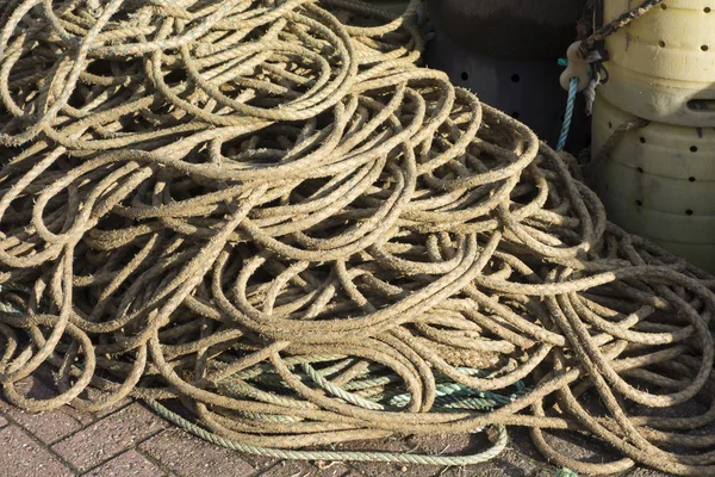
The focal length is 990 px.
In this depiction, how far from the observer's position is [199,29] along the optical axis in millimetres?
3270

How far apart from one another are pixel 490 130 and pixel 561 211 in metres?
0.49

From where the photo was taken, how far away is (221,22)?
3430 millimetres

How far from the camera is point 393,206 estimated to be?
3023 mm

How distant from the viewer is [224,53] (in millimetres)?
3377

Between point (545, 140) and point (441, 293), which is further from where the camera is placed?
point (545, 140)

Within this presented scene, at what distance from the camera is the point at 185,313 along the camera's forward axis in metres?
3.05

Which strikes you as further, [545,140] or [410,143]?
[545,140]

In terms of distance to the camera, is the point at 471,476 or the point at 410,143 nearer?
the point at 471,476

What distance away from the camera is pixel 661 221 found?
3529 millimetres

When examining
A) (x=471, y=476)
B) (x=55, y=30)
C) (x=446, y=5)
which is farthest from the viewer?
(x=446, y=5)

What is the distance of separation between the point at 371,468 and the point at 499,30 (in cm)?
199

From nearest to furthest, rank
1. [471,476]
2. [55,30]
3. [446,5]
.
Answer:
[471,476] → [55,30] → [446,5]

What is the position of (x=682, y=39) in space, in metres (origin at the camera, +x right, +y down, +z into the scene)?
(1.06, -0.65, 3.23)

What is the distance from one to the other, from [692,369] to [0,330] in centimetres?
220

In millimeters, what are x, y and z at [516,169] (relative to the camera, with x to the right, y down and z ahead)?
(514, -221, 3199)

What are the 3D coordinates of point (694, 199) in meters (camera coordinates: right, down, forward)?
(1.17, -0.14, 3.45)

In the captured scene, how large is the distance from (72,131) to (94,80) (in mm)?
244

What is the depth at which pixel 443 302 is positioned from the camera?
9.80 feet

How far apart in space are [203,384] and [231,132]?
84 centimetres

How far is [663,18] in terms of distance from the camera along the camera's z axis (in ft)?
10.6

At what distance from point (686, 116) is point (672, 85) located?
12cm

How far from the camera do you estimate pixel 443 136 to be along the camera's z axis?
350 cm
